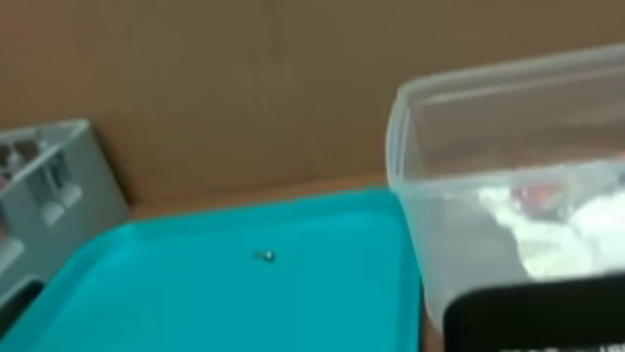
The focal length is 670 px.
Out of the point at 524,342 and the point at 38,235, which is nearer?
the point at 524,342

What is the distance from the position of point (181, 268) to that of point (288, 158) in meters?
0.17

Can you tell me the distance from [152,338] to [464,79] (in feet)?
0.95

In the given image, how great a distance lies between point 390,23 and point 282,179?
0.607ft

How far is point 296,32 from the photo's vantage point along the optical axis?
0.60m

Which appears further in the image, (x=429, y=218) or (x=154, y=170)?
(x=154, y=170)

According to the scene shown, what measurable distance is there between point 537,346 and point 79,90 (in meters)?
0.49

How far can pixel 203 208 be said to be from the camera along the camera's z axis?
0.66 meters

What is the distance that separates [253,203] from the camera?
0.64m

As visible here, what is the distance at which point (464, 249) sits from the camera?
0.37m

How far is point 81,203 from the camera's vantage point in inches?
24.06

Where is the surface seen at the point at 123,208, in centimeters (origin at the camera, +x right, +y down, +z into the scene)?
(-19.2, 3.3, 67.3)

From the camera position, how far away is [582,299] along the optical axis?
356mm

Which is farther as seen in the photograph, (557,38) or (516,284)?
(557,38)

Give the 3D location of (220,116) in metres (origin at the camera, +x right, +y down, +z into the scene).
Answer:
(-0.089, -0.056, 0.650)

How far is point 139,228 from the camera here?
60.8cm

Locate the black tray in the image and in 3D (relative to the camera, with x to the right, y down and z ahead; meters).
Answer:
[568, 309], at (0.136, 0.072, 0.359)

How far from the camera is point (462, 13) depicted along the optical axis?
0.57m
